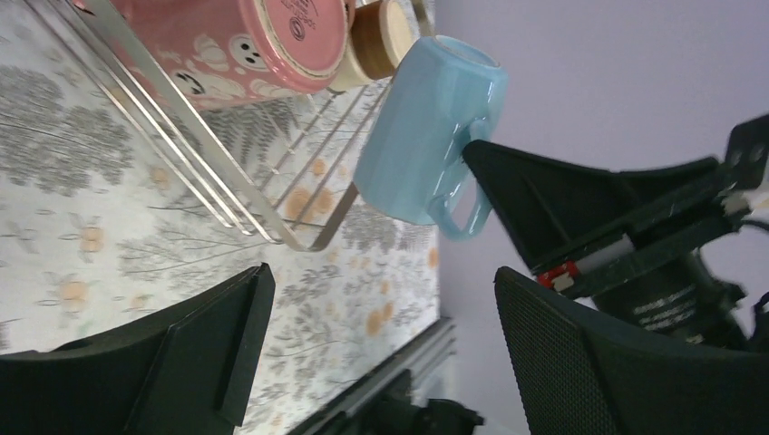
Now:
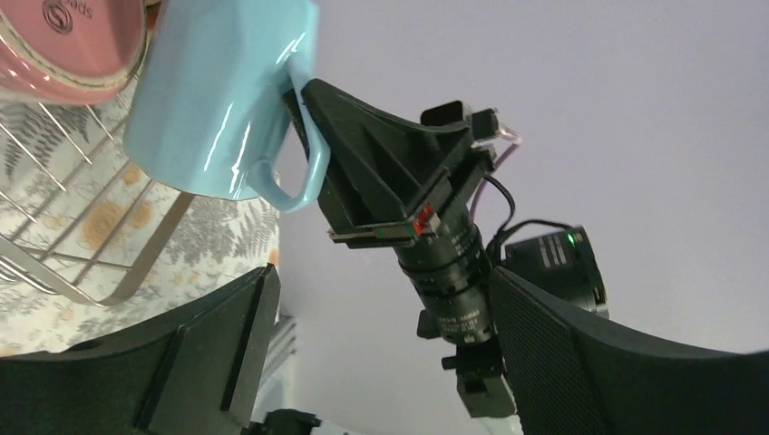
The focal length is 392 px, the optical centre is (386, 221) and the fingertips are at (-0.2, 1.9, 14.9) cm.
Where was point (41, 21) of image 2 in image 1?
[288, 32]
